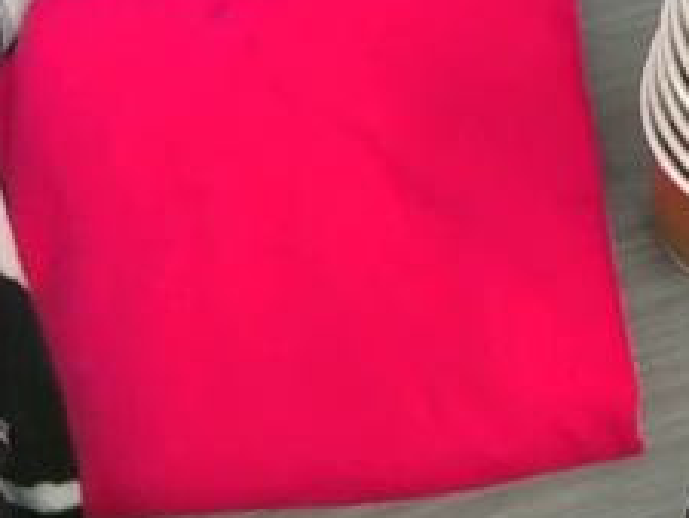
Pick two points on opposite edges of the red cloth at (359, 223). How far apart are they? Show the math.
Physical size ≈ 21.7 cm
Opposite edges: (30, 270), (600, 190)
Size in pixels = sqrt((600 - 30)^2 + (270 - 190)^2) = 576 px
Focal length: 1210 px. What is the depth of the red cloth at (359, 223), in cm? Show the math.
Depth = focal length * physical size / size in pixels = 1210 * 21.7 / 576 = 45.6 cm
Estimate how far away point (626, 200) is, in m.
0.46
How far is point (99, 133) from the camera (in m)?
0.47
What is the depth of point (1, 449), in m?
0.40
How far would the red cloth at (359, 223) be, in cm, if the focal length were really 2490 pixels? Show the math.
Depth = focal length * physical size / size in pixels = 2490 * 21.7 / 576 = 93.8 cm
